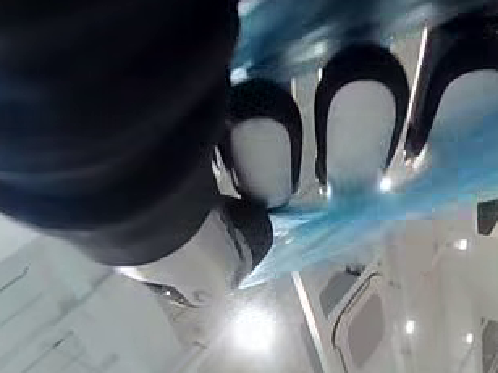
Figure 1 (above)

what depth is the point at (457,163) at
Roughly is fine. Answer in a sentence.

It's about 0.11m away.

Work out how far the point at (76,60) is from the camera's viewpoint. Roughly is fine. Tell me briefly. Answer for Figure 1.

Roughly 0.05m from the viewpoint.

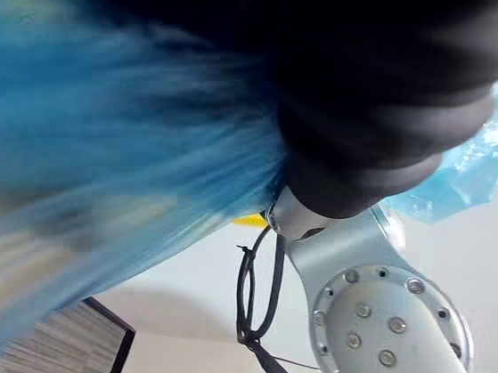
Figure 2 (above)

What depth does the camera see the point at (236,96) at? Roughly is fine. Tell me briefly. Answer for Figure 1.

About 0.11m from the camera.

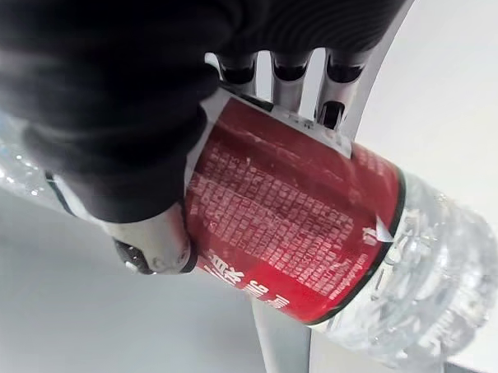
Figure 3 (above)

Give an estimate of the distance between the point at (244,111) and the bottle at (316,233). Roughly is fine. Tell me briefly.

0.05m

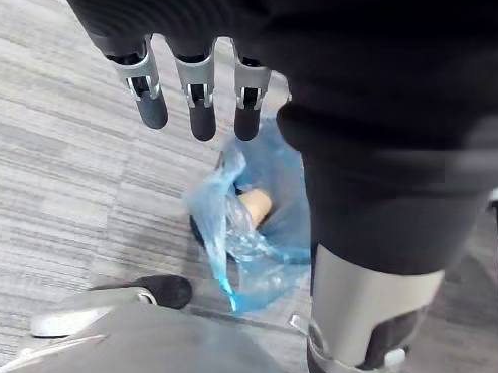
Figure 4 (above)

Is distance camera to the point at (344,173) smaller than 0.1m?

yes

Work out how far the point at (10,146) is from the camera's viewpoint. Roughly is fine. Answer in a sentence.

I'd estimate 0.54m.

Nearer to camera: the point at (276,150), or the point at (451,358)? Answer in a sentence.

The nearer one is the point at (276,150).

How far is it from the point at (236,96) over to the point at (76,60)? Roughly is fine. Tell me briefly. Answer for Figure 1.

Approximately 0.06m.

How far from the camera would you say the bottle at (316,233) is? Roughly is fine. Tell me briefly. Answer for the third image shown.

Estimated at 0.07m.

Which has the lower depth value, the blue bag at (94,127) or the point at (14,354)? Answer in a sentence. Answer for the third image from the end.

It's the blue bag at (94,127).

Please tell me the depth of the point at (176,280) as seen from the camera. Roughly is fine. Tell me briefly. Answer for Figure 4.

0.58m from the camera.

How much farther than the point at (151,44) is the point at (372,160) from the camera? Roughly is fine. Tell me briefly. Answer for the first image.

Roughly 0.06m.

